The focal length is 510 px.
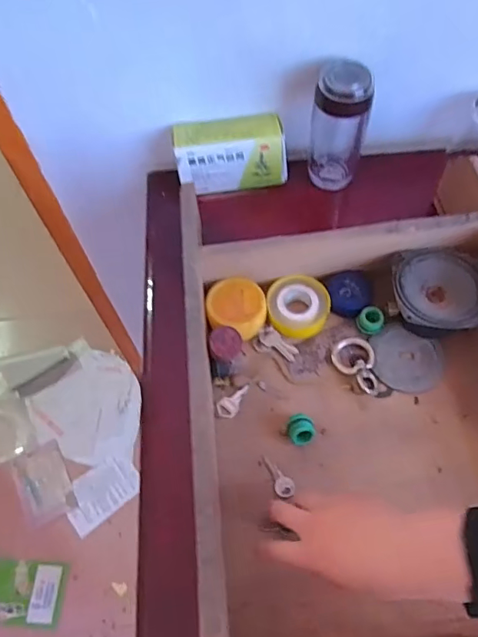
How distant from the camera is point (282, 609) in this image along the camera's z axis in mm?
456

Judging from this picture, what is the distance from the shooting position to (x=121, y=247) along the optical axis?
0.957m

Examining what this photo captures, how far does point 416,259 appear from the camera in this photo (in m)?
0.580

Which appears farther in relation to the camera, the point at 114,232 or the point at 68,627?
the point at 68,627

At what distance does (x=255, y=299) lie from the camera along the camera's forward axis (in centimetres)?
58.1

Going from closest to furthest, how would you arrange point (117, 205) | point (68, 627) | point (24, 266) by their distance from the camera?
point (117, 205), point (68, 627), point (24, 266)

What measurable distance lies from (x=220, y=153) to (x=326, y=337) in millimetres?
290

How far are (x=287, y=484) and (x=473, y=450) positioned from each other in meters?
0.197

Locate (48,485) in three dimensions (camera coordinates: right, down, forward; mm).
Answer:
(-550, 484, 1462)

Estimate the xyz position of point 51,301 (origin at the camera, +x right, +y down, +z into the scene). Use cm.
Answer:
(-72.8, -6.7, 196.4)

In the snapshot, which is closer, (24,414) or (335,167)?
(335,167)

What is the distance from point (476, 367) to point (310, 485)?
232 mm

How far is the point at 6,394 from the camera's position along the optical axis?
1617mm

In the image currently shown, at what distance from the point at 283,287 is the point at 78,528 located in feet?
3.716

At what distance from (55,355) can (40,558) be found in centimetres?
59.3

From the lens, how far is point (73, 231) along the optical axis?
899 mm

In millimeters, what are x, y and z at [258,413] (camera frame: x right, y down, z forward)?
(22, 104, 555)

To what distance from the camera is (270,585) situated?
18.35 inches

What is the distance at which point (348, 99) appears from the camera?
0.617m

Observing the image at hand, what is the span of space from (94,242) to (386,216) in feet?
1.737

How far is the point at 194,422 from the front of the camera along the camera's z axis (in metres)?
0.446

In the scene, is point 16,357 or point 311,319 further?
point 16,357

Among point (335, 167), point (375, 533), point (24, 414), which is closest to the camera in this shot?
point (375, 533)
